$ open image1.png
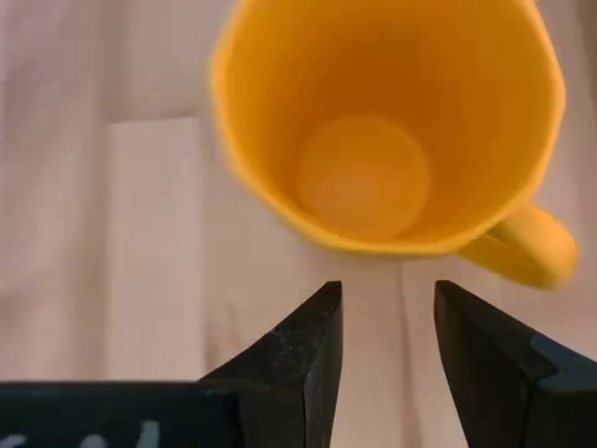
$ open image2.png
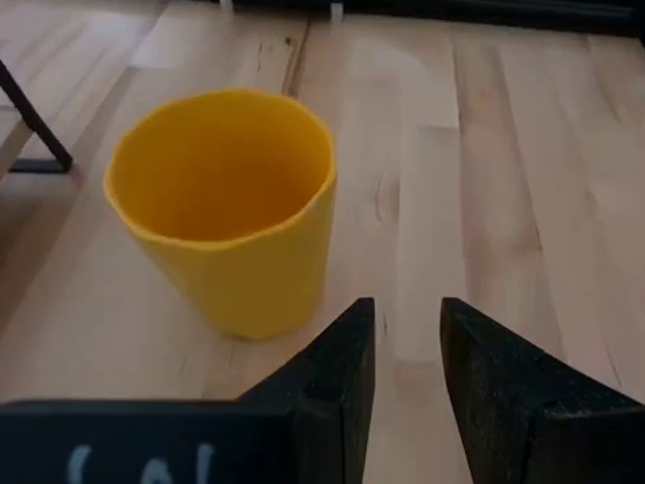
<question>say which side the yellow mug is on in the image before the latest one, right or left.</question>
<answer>right</answer>
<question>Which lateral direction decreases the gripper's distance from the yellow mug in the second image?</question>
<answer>left</answer>
